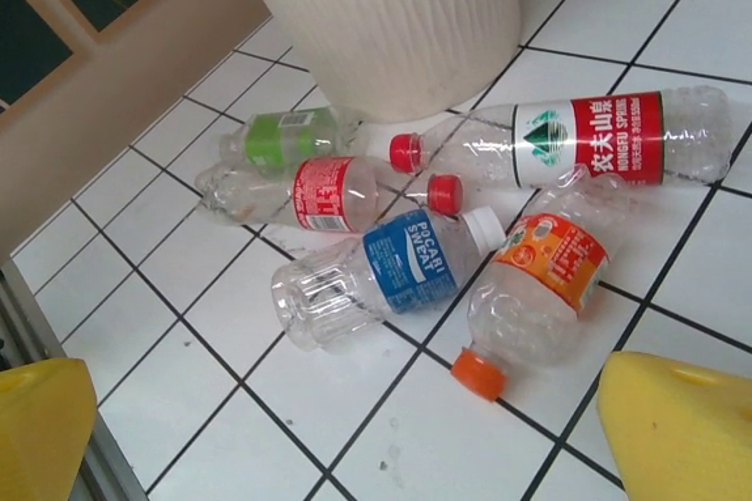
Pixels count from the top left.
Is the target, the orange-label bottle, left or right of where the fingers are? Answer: right
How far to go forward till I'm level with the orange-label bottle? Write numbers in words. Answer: nineteen centimetres
